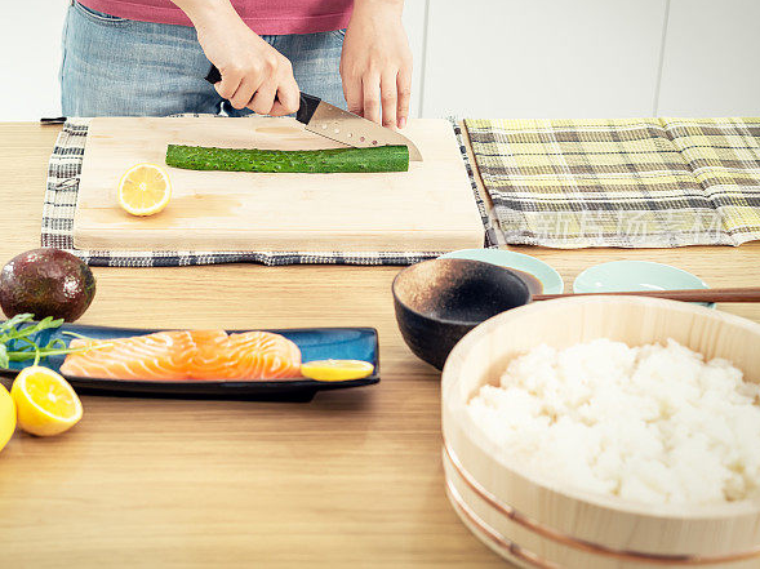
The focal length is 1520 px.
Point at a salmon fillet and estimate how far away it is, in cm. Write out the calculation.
Position in the image: (187, 356)
Edges: (61, 367), (298, 354)
Apparent size = sqrt((298 - 61)^2 + (367 - 354)^2) = 237 px
Actual size: about 18.6 cm
Depth = focal length * actual size / apparent size = 1520 * 18.6 / 237 = 119.3 cm
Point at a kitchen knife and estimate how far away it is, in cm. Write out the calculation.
Position in the image: (341, 123)
Edges: (207, 76), (421, 156)
Apparent size = sqrt((421 - 207)^2 + (156 - 76)^2) = 228 px
Actual size: about 24.1 cm
Depth = focal length * actual size / apparent size = 1520 * 24.1 / 228 = 160.7 cm
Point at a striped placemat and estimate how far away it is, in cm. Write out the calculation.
Position in the image: (67, 200)
Edges: (44, 204), (497, 243)
Apparent size = sqrt((497 - 44)^2 + (243 - 204)^2) = 455 px
Actual size: about 45.3 cm
Depth = focal length * actual size / apparent size = 1520 * 45.3 / 455 = 151.3 cm
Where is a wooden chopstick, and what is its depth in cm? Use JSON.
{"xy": [678, 296], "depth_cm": 122.4}
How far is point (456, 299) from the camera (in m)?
1.231
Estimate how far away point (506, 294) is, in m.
1.217
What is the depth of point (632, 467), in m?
1.020
